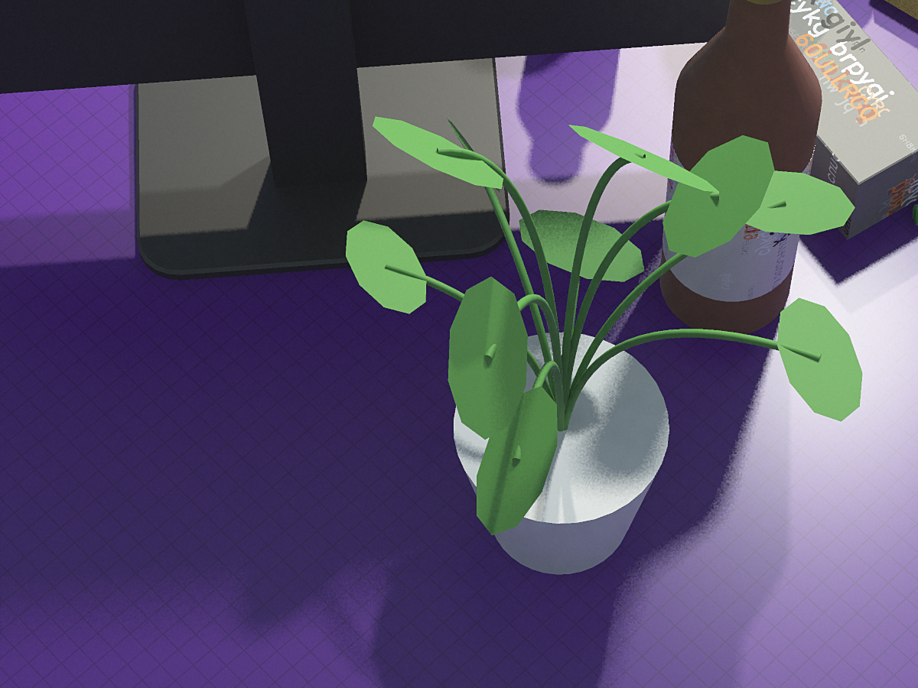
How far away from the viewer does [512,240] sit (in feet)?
4.145

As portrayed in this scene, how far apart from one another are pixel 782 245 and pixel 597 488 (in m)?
0.187

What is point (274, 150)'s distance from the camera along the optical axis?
4.776ft

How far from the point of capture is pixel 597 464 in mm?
1293

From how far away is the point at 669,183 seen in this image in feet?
4.468

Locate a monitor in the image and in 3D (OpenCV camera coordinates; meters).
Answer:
[316, 129], at (-0.082, -0.123, 1.440)

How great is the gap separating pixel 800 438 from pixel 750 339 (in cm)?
27.1

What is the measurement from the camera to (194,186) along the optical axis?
4.896 feet

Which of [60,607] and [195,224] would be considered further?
[195,224]

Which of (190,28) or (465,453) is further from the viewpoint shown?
(190,28)

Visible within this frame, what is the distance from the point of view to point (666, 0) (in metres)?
1.401

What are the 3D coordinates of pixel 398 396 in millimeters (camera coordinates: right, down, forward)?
(-34, 30, 1430)

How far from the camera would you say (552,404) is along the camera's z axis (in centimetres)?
111.2

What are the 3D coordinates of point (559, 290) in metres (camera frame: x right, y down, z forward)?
(0.059, -0.031, 1.462)

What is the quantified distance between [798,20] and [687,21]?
9.2 cm

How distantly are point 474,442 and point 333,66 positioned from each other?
9.29 inches

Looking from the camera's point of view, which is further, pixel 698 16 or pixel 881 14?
pixel 881 14

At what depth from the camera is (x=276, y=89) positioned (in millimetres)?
1403
